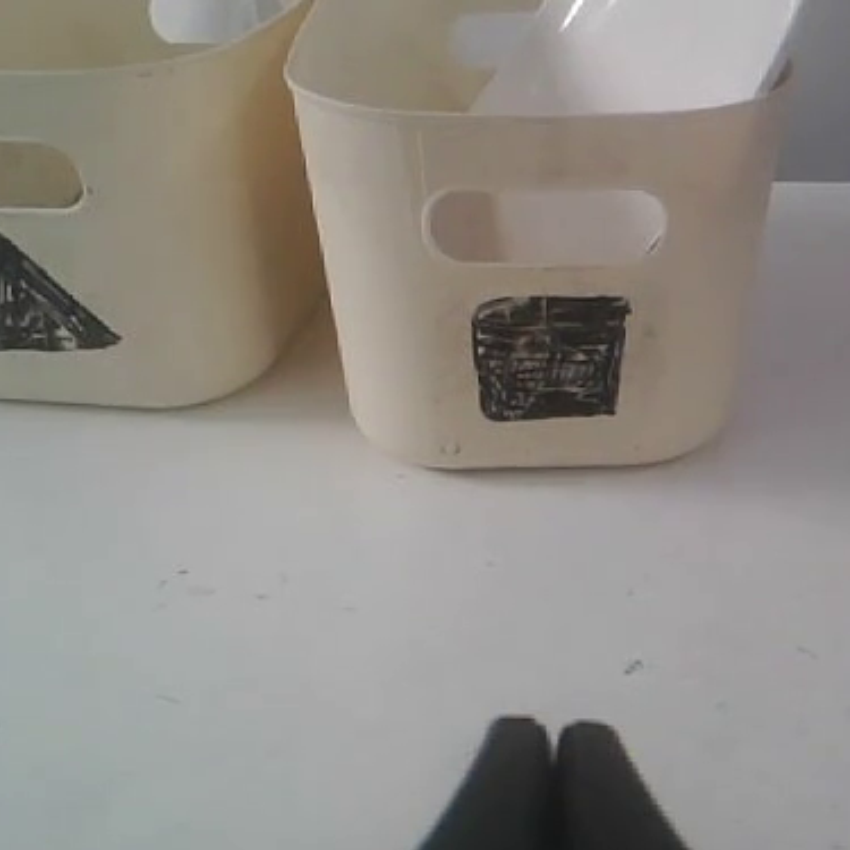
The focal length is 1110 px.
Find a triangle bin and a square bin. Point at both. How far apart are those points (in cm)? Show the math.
Triangle bin: at (57, 252), depth ≈ 42.4 cm
Square bin: at (542, 318), depth ≈ 39.5 cm
Gap across the image ≈ 18.5 cm
Depth gap = 42.4 - 39.5 = 2.9 cm
Total distance = √(gap across the image² + depth gap²) = √(18.5² + 2.9²) = 18.7 cm
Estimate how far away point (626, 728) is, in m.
0.331
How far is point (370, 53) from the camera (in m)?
0.477
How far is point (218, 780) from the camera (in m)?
0.319
